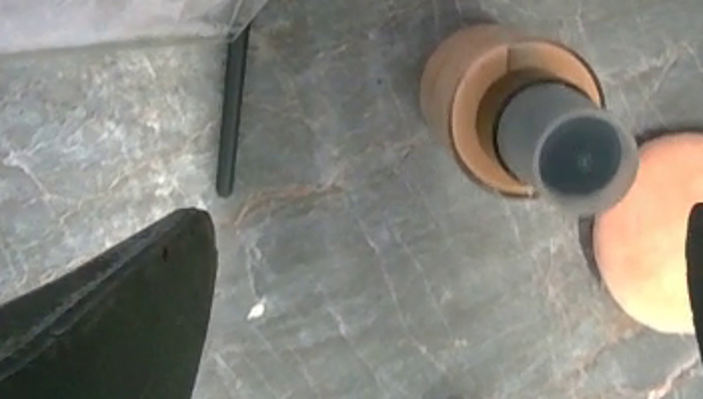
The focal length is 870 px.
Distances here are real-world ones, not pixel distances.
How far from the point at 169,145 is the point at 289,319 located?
59mm

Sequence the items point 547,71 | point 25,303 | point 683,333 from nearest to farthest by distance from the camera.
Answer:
point 25,303, point 547,71, point 683,333

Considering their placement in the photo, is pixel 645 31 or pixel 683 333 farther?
pixel 683 333

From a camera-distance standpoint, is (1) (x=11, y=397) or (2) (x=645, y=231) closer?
(1) (x=11, y=397)

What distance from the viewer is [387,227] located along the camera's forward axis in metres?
0.246

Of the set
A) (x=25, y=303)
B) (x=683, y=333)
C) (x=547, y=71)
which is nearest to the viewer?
(x=25, y=303)

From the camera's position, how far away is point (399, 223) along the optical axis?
245 millimetres

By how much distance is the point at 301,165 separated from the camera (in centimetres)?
24.0

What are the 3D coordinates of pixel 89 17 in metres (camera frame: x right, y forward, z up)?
(-0.066, 0.227, 0.047)

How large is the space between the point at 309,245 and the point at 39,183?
2.85 inches

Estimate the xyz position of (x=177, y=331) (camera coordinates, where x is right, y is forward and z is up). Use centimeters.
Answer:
(-2.5, 13.6, -1.9)

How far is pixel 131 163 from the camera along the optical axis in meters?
0.238

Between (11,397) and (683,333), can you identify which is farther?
(683,333)

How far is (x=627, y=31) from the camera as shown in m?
0.234

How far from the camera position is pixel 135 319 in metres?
0.118

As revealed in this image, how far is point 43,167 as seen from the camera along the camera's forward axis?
23.7 centimetres

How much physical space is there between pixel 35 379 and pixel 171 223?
0.164 ft

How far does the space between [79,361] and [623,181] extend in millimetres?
92

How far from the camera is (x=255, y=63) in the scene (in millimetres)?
232

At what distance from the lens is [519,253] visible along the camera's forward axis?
0.249 meters

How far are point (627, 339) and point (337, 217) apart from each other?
96mm

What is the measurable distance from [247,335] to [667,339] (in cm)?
12.5

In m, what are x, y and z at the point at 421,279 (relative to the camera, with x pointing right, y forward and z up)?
(0.021, 0.250, -0.022)
